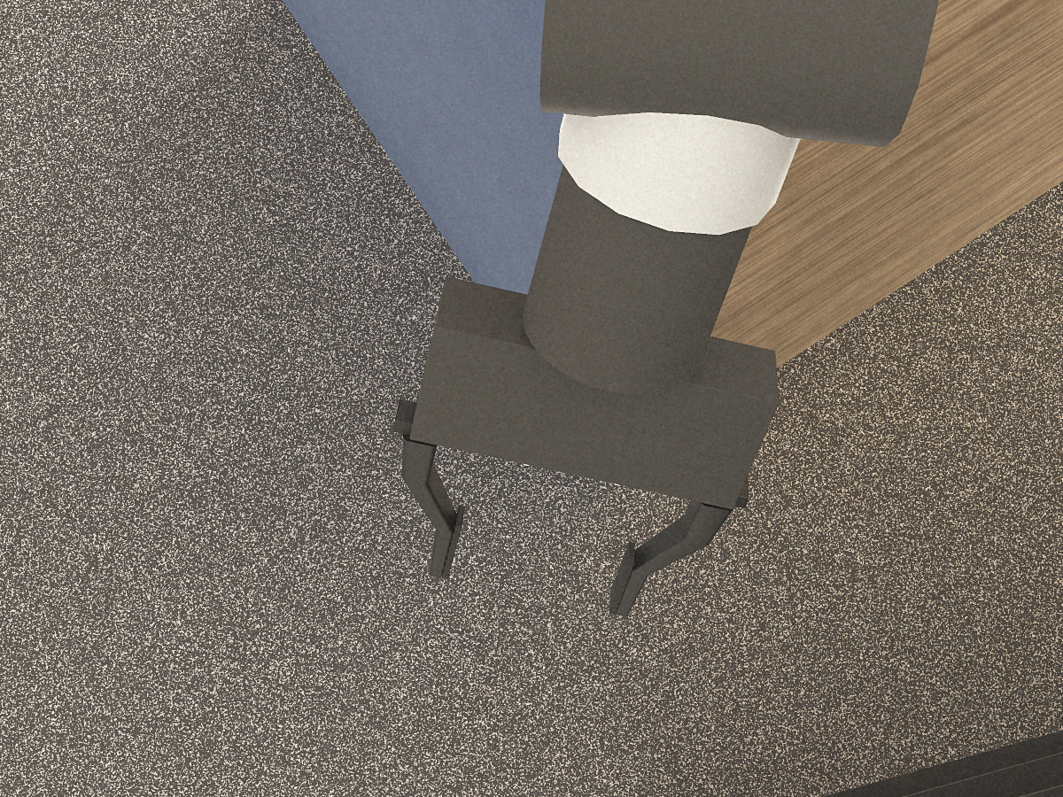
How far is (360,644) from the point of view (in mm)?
1798

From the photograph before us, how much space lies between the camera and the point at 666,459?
1.787 ft

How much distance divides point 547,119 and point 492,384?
59.4 centimetres

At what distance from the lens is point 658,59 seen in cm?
40.9

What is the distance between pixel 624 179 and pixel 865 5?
8.9 cm

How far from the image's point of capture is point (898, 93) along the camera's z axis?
1.345ft

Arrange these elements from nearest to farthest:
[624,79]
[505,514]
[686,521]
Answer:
[624,79], [686,521], [505,514]

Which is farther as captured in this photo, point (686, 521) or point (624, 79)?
point (686, 521)

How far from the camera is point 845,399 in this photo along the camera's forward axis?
1.862 metres

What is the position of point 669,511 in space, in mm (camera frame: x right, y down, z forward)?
(166, 136, 1832)

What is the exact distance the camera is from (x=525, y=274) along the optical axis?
5.046ft

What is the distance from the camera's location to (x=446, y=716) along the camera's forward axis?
5.833 feet

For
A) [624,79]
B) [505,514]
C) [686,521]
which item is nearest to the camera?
[624,79]

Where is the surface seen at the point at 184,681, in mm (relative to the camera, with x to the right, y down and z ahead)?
(-408, 333, 1789)

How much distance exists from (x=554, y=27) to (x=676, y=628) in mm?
1452

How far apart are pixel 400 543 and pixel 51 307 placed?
0.532m

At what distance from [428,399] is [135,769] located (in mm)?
1371

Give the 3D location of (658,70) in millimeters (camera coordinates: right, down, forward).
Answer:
(35, -89, 413)

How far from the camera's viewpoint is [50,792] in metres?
1.761

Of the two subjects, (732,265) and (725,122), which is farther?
(732,265)

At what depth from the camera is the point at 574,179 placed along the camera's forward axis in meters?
0.465

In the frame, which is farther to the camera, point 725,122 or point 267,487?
point 267,487

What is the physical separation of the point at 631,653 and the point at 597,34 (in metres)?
1.447
